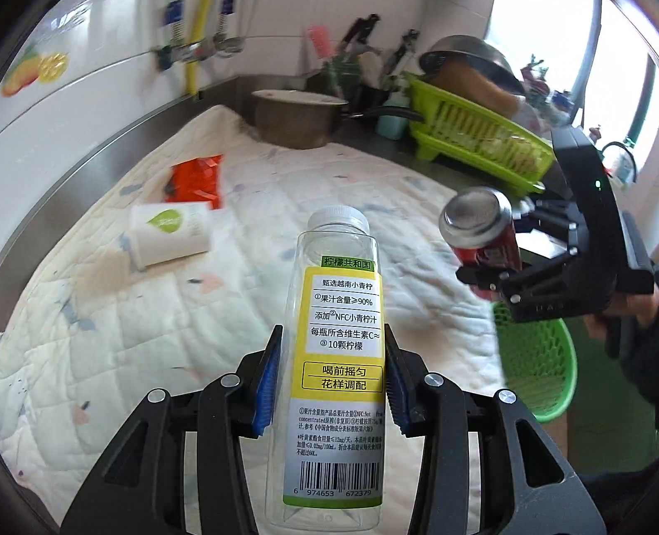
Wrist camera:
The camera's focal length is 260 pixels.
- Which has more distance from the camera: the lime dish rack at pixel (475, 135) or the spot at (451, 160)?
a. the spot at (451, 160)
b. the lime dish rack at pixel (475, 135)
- a.
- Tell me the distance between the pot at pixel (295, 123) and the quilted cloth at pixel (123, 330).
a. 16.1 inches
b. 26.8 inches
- a.
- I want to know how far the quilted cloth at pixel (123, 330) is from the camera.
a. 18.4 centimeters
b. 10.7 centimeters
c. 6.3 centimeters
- a.
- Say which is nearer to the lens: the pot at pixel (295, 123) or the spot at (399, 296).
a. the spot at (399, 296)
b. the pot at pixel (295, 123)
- a.
